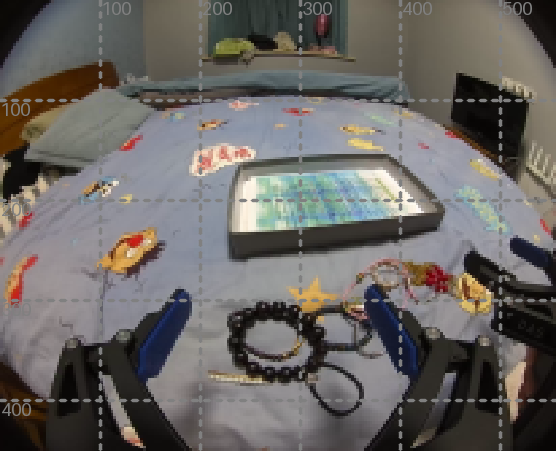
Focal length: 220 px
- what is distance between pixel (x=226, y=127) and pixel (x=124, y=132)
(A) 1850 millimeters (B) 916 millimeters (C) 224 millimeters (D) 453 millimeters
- D
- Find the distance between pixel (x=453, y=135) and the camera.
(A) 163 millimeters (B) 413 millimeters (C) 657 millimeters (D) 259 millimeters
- C
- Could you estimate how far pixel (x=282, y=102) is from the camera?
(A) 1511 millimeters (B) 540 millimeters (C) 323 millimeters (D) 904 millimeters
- D
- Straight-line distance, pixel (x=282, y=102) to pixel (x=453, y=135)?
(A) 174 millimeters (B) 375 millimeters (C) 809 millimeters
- C
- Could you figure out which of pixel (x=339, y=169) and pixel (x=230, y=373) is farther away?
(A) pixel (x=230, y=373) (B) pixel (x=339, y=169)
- B
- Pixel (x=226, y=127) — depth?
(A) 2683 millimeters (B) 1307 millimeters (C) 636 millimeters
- C
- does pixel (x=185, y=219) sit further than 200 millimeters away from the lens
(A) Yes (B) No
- A
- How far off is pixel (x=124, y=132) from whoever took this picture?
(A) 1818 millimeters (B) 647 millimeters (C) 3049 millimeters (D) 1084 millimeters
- B
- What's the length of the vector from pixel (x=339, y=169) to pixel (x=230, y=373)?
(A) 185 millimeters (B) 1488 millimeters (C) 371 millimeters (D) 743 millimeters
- C
